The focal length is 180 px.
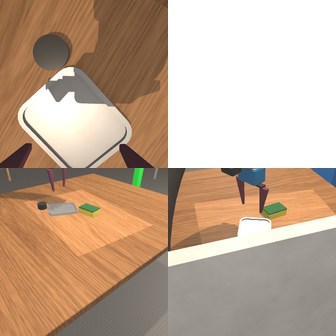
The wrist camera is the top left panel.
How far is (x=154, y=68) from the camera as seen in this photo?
0.819ft

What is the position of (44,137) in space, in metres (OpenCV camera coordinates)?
(-0.059, 0.081, 0.260)

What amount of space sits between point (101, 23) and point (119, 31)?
27 millimetres

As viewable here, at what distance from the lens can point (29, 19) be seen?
9.40 inches

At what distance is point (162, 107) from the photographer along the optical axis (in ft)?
0.845

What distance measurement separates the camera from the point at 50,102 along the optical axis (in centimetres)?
25.3

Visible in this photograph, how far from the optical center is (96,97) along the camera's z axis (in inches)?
9.92

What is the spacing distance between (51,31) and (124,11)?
10.1 cm

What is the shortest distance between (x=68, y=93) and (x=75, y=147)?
0.083 m

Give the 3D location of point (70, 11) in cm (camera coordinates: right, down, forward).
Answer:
(-1.9, -9.8, 23.8)

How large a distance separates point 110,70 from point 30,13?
0.136 meters

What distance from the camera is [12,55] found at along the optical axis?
0.246 m

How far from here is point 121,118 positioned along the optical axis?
249 millimetres

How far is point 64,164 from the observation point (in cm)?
25.9

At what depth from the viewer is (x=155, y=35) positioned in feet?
0.797

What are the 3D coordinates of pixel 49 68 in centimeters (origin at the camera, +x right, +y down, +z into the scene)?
(-4.4, -1.9, 22.4)

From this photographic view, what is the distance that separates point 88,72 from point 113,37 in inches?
2.30
